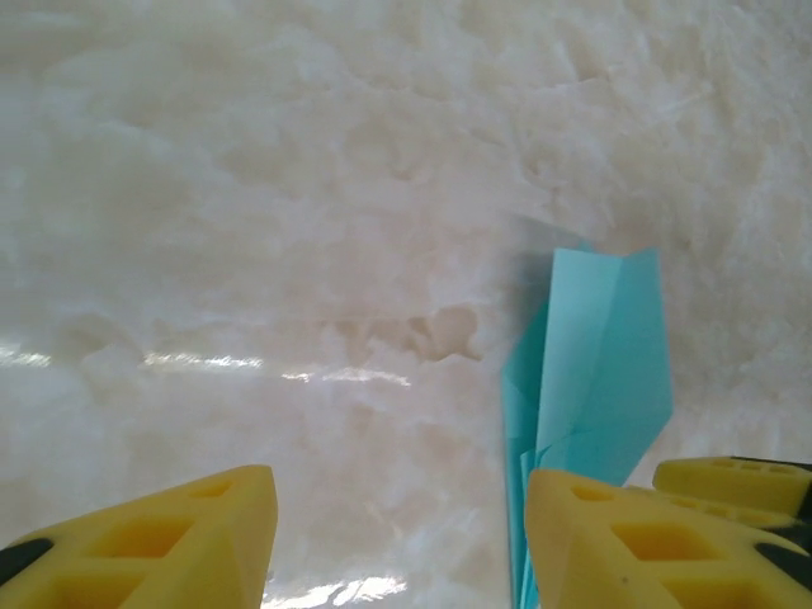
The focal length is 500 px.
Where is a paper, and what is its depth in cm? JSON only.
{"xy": [588, 402], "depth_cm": 25.9}
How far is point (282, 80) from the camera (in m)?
0.204
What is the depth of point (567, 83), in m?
0.295
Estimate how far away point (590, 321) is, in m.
0.262
